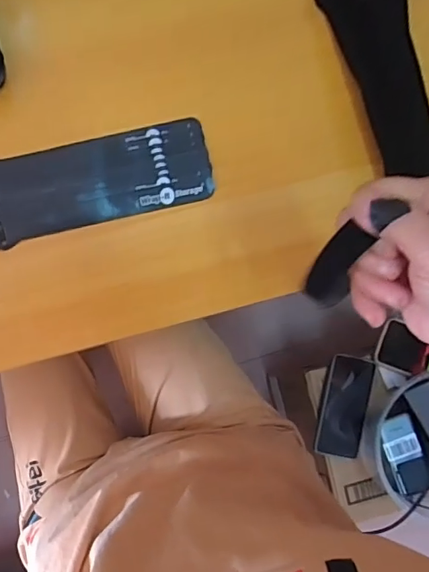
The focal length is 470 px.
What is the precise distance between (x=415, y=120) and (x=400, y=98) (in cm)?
2.2

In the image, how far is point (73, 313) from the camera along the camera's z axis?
0.43 meters

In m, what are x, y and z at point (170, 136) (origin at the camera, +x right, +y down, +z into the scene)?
(-0.044, -0.121, 0.454)

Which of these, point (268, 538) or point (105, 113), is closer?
point (268, 538)

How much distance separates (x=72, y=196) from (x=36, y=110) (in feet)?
0.25

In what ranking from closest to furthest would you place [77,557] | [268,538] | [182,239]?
[268,538] < [77,557] < [182,239]

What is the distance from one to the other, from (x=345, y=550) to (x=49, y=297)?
1.023 feet

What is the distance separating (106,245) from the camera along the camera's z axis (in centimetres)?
43.3

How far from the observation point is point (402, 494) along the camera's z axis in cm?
74.1

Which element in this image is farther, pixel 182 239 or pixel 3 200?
pixel 182 239

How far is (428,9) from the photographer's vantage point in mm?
537

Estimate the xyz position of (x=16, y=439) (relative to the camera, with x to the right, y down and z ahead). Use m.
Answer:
(-0.215, 0.164, 0.459)

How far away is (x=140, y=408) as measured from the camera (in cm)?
52.6

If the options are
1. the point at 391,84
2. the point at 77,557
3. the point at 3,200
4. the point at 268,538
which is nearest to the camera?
the point at 268,538

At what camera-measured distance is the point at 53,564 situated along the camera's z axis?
0.36 m

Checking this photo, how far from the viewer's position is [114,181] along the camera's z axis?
43.5cm

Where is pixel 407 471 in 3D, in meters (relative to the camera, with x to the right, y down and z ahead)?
(0.305, 0.301, 0.760)

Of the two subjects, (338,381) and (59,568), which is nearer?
(59,568)

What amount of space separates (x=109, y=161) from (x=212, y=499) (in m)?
0.30

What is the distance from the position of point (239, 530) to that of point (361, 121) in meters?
0.38

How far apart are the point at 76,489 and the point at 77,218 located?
26.0cm

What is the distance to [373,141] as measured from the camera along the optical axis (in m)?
0.50

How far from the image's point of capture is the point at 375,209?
0.923 feet
